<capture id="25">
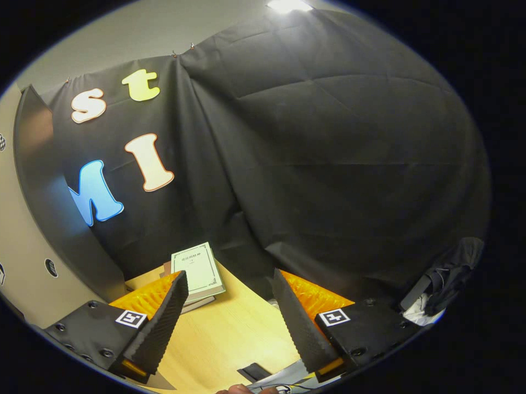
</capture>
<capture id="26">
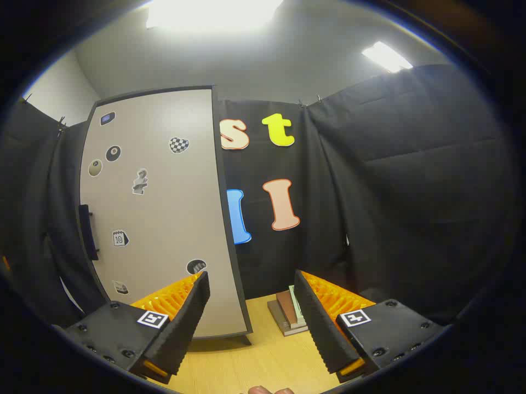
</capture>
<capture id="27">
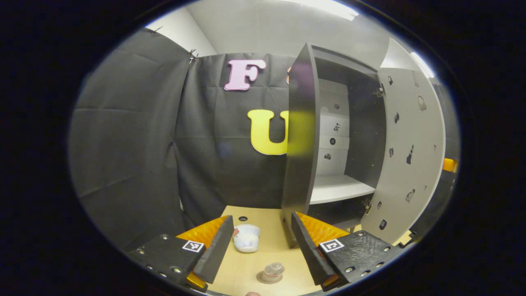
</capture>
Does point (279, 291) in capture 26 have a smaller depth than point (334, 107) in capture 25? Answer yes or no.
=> no
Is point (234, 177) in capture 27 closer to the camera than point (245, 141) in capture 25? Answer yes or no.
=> no
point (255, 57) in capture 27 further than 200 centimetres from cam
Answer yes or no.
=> no
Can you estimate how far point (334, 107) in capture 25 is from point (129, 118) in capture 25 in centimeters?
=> 91.9 centimetres
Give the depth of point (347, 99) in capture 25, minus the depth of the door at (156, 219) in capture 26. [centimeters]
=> 13.8 centimetres
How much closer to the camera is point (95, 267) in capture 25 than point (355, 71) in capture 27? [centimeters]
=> 7.3 centimetres
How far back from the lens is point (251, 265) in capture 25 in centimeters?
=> 96.3 centimetres
